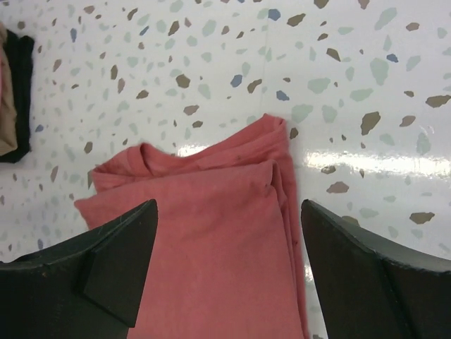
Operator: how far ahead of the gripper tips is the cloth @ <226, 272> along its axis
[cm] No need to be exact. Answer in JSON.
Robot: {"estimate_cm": 3}
